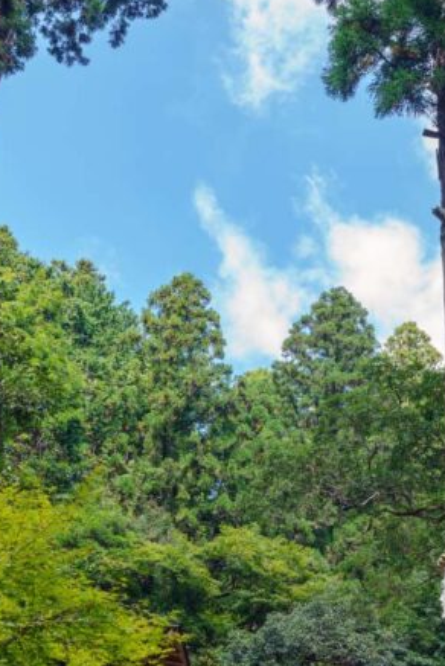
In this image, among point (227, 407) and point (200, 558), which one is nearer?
point (200, 558)

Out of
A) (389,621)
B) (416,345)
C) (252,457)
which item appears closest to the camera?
(389,621)

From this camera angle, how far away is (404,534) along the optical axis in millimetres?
13778

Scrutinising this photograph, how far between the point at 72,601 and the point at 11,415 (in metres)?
5.22

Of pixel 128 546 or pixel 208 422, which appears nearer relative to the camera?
pixel 128 546

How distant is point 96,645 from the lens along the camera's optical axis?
414cm

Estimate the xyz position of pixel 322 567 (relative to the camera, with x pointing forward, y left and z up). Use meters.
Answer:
(20.43, -2.17, -5.10)

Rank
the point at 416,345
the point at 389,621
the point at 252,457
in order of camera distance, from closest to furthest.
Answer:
the point at 389,621
the point at 252,457
the point at 416,345

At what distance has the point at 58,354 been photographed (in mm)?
20239

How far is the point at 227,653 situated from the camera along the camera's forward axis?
16785mm

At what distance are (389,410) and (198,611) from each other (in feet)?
23.3

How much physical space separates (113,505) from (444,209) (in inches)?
418

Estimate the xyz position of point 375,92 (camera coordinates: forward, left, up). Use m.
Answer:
(11.24, -1.80, 2.80)

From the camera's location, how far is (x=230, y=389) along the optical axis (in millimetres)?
24265

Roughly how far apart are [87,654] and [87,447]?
19381mm

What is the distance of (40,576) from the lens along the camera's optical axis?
4.07 meters

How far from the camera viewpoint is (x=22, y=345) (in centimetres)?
935

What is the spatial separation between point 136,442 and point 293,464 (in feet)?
33.9

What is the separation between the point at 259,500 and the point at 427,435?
2.75 meters

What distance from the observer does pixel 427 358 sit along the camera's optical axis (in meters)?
19.1

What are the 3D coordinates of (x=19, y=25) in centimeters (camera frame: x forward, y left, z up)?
(1348, 268, 411)

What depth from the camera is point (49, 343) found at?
67.8 ft
